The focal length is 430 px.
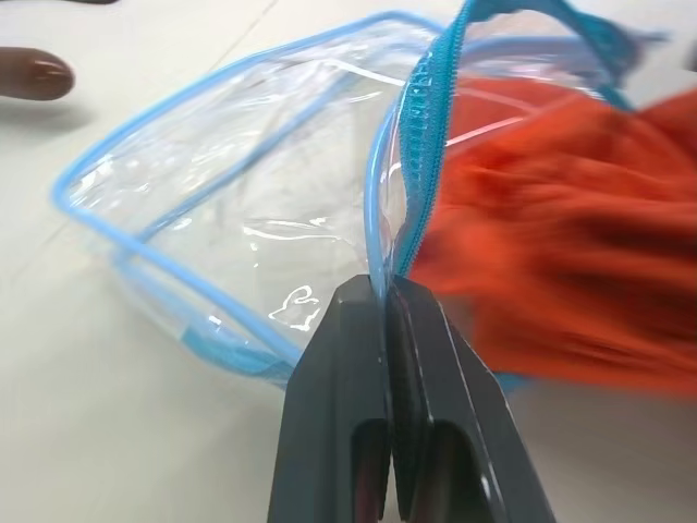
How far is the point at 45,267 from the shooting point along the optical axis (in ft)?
0.731

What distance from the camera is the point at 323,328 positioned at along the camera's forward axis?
2.79 inches

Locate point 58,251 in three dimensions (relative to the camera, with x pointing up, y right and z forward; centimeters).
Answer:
(0.7, -15.6, 22.8)

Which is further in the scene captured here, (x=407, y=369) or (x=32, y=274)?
(x=32, y=274)

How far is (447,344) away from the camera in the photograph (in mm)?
68

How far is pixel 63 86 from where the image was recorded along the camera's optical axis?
0.294 meters

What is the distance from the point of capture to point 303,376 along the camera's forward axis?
6.3 centimetres

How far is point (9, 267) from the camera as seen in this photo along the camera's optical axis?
0.227 meters

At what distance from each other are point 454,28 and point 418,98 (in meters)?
0.018

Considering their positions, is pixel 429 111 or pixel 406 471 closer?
pixel 406 471

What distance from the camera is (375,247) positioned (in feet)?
0.301

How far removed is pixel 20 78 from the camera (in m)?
0.305

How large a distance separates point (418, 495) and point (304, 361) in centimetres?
2.6

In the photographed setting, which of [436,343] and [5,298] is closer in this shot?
[436,343]

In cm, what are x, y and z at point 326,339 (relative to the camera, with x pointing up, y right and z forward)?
(-1.2, -0.4, 6.8)

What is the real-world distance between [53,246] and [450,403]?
0.806 feet

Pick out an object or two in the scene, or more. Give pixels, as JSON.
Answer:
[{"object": "clear plastic pouch", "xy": [249, 186]}]
